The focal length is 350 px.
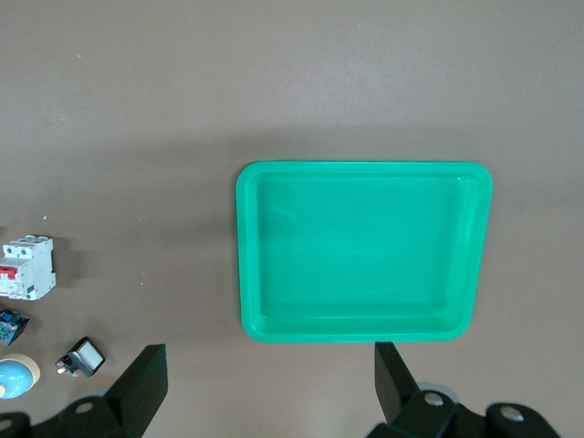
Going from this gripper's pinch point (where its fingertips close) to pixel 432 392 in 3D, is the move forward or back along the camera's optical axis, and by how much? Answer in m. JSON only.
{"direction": "back", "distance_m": 0.058}

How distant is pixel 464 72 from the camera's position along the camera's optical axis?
1.433ft

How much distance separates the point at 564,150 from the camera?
1.527 feet

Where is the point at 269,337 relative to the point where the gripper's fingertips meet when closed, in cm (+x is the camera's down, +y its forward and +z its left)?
(11.1, 35.1, 2.5)

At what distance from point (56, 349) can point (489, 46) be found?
748 millimetres

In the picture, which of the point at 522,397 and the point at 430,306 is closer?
the point at 430,306

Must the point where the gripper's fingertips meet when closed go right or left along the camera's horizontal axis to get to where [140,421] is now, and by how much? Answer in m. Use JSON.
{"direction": "left", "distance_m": 0.044}

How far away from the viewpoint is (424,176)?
47.1 centimetres

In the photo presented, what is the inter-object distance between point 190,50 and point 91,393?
0.55 m

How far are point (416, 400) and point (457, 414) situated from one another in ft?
0.04

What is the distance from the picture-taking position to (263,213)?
486 millimetres

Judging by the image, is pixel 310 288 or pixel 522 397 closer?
pixel 310 288

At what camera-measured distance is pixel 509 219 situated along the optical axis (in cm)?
49.3

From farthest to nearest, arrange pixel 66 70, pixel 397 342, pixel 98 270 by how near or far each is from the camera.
1. pixel 397 342
2. pixel 98 270
3. pixel 66 70

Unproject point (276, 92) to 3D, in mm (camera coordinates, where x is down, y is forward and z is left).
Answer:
(-160, 441, 23)

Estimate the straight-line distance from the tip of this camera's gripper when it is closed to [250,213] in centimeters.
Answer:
31.3

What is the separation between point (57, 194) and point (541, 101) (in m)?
0.65

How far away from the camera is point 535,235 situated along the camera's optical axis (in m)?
0.50

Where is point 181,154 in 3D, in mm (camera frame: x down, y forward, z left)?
(-86, 462, 148)

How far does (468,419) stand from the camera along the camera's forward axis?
10.2 centimetres

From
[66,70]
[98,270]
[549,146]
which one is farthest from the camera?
[98,270]

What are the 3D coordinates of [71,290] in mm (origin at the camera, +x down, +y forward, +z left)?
(104, 517, 329)

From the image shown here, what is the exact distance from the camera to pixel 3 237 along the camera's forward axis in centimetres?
49.2

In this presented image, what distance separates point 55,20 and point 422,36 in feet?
1.44

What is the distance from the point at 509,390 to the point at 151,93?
70.6 centimetres

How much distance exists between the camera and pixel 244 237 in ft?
1.55
